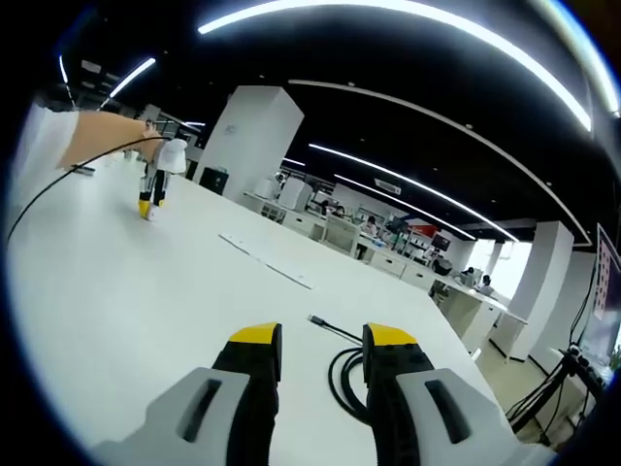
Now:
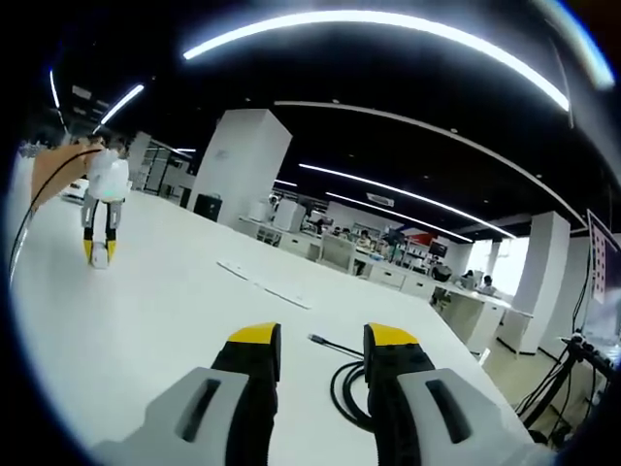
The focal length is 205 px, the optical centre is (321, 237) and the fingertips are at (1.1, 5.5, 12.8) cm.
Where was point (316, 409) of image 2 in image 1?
[315, 400]
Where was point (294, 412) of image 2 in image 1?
[295, 404]
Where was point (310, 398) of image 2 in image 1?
[309, 388]
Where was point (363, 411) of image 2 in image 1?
[361, 401]
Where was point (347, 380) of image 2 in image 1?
[346, 367]
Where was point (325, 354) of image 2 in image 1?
[324, 338]
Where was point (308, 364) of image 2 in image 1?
[307, 349]
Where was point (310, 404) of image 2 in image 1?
[309, 395]
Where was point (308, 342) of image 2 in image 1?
[307, 323]
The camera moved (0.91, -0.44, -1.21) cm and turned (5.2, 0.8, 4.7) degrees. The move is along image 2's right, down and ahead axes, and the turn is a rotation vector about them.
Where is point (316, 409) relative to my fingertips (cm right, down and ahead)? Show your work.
In image 1: (315, 400)
Lens distortion: too large to triangulate
Depth by eye ≈ 16.4 cm
Right of the camera ≈ -0.5 cm
Down from the camera ≈ 18.7 cm
From the fingertips = (right, down, depth) − fingertips = (-0.5, 18.7, 16.4) − (1.1, 5.5, 12.8) = (-1.6, 13.2, 3.6) cm
If I closed now, would that point be between the fingertips? no
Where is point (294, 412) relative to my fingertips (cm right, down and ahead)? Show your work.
In image 1: (295, 404)
Lens distortion: too large to triangulate
Depth by eye ≈ 15.2 cm
Right of the camera ≈ -2.8 cm
Down from the camera ≈ 18.0 cm
From the fingertips = (right, down, depth) − fingertips = (-2.8, 18.0, 15.2) − (1.1, 5.5, 12.8) = (-3.9, 12.5, 2.4) cm
If I closed now, would that point be between the fingertips? no
